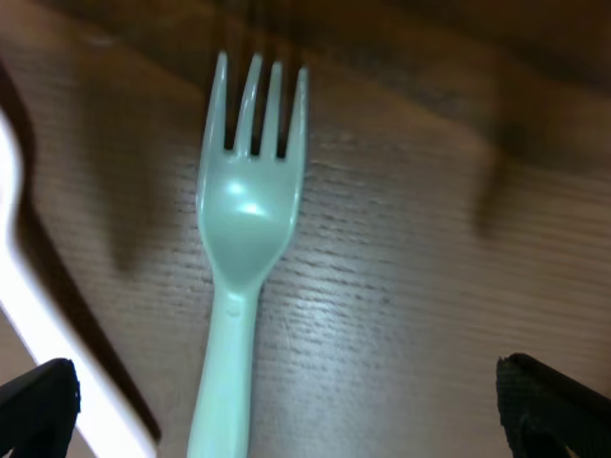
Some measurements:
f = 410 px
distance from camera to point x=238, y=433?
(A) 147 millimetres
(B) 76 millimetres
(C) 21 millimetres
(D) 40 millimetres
(A) 147 millimetres
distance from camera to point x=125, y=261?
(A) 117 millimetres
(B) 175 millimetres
(A) 117 millimetres
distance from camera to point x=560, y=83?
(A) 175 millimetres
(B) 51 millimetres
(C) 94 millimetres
(C) 94 millimetres
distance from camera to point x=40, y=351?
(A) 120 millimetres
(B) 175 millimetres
(A) 120 millimetres
